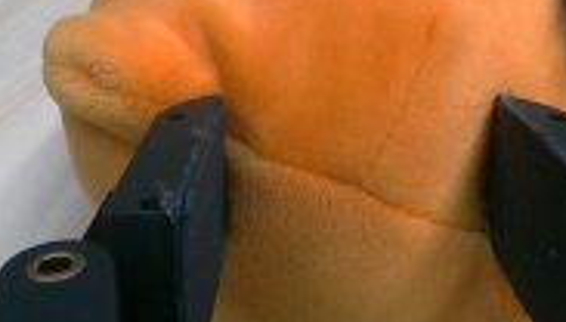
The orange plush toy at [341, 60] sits 0.095 metres from the camera.
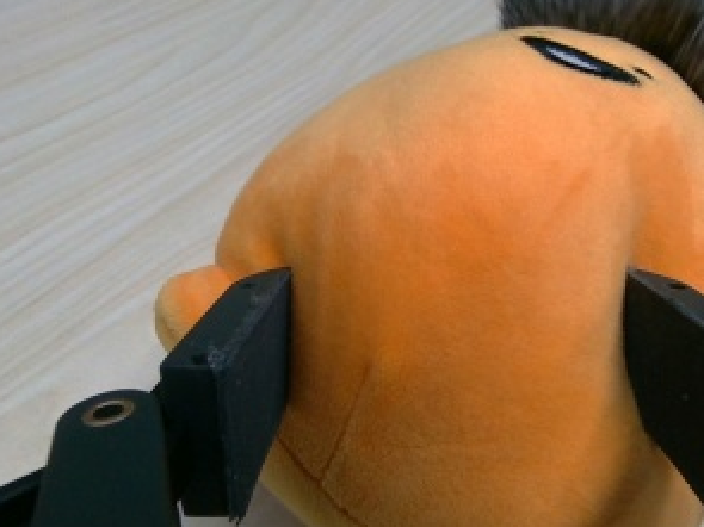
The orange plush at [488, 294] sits 0.079 metres from the camera.
